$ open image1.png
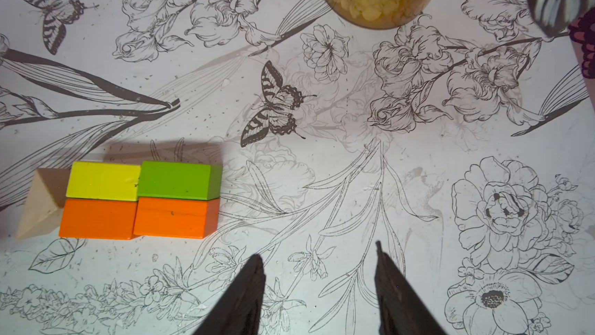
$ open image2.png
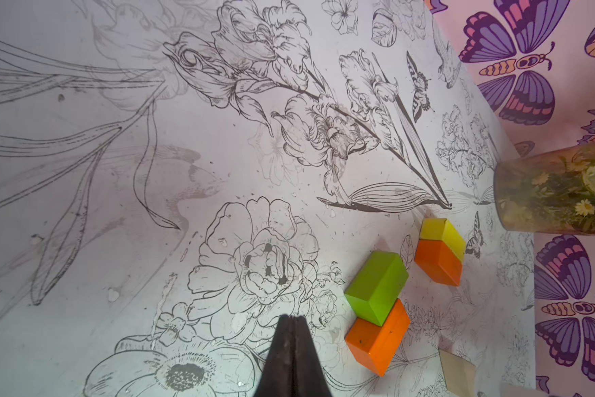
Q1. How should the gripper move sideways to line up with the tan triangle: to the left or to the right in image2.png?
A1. right

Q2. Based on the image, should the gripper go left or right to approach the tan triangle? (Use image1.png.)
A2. left

